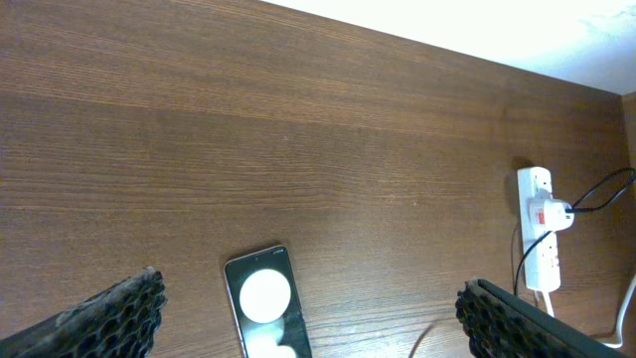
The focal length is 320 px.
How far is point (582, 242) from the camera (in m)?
0.62
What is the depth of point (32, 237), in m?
0.28
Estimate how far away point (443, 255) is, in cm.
46.9
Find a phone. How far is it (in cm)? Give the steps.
Location: (259, 276)
Edges: (234, 315), (298, 300)
Span in pixels = √((298 − 234)² + (315 − 300)²) = 66 px
True span ≈ 7.0 cm
Distance = focal length × true span / span in pixels = 320 × 7.0 / 66 = 33.9 cm
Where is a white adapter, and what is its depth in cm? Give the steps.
Location: (547, 217)
Edges: (543, 168), (552, 290)
Span in pixels = √((552 − 543)² + (290 − 168)²) = 122 px
True span ≈ 20.5 cm
Distance = focal length × true span / span in pixels = 320 × 20.5 / 122 = 53.8 cm
